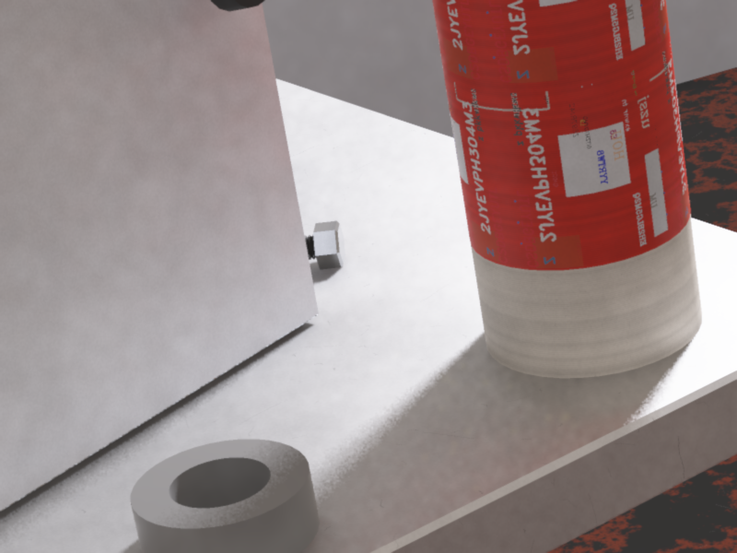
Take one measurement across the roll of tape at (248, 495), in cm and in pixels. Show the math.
True size ≈ 5.7 cm
Edge pixels: (131, 495), (314, 495)
Size in pixels = 314 - 131 = 183 px
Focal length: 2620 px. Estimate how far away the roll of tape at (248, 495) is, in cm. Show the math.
Distance from the camera = focal length * true size / size in pixels = 2620 * 5.7 / 183 = 81.6 cm
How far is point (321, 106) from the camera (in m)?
1.169
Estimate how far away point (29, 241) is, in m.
0.844
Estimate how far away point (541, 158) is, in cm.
85.0
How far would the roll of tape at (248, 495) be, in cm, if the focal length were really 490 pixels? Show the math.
Distance from the camera = focal length * true size / size in pixels = 490 * 5.7 / 183 = 15.3 cm
